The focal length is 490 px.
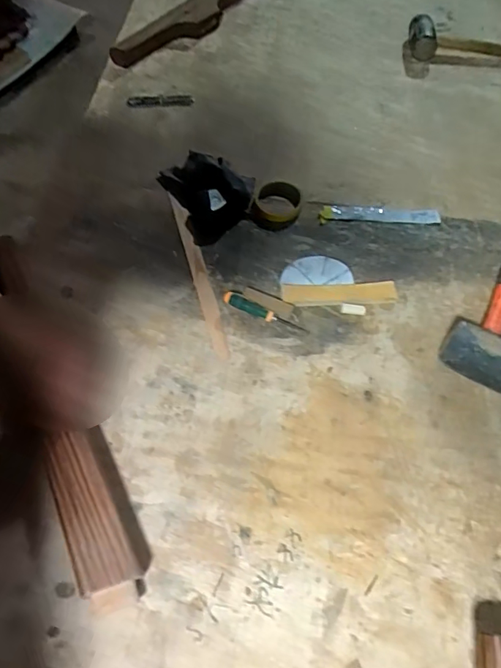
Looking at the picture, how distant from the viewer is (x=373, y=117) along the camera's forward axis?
1.051m

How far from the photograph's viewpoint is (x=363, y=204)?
2.938 ft

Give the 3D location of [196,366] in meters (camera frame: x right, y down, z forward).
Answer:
(-0.079, 0.047, 0.712)

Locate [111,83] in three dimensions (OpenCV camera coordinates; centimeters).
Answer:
(-30.8, -55.5, 107.7)

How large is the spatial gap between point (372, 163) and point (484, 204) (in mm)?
227

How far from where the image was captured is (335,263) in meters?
0.801

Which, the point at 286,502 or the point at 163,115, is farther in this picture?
the point at 163,115

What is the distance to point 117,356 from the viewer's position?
71.2 centimetres

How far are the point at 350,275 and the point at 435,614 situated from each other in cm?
48.3

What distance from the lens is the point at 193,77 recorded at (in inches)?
45.10

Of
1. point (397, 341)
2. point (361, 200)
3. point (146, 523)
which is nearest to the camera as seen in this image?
point (146, 523)

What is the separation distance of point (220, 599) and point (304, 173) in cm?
73.9

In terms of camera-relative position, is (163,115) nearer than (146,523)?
No

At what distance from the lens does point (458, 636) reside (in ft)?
1.829

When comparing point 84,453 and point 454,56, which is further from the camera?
point 454,56

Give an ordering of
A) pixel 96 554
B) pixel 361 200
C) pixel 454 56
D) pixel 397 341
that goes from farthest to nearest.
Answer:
pixel 454 56, pixel 361 200, pixel 397 341, pixel 96 554

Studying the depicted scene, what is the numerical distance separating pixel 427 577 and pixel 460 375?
28.3cm

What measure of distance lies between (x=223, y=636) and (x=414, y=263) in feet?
2.061

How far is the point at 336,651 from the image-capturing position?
1.780 feet

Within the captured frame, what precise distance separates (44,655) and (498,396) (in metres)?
0.664

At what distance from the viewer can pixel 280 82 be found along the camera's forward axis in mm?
1135

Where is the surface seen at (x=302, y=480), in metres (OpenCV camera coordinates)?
(0.068, 0.190, 0.633)

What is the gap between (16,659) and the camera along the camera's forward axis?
522mm
